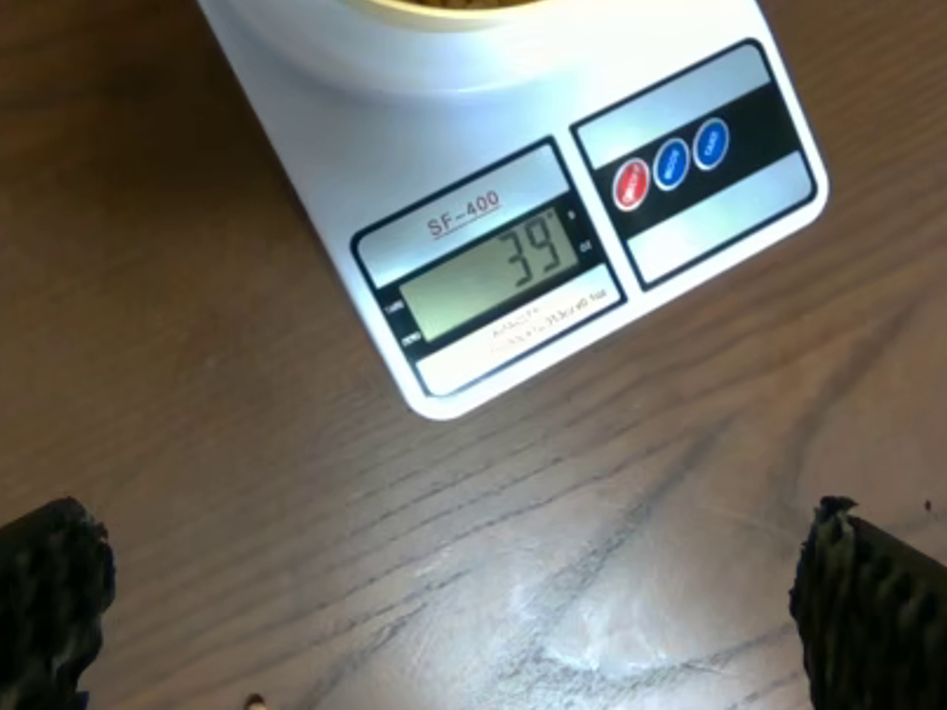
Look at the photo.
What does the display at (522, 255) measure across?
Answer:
Probably around 0.019 metres.
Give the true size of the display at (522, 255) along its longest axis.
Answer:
I make the display at (522, 255) about 0.052 metres.
